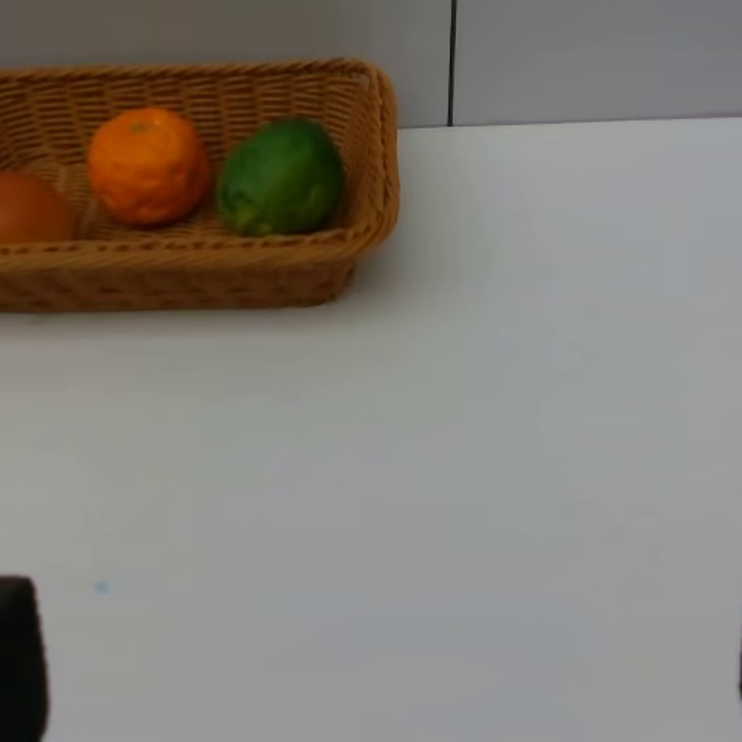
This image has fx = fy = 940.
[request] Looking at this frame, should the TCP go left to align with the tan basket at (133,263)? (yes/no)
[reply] Yes.
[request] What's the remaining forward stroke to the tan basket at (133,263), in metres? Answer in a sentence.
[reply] Measured along the approach axis, the fingertips are short of the tan basket at (133,263) by 0.369 metres.
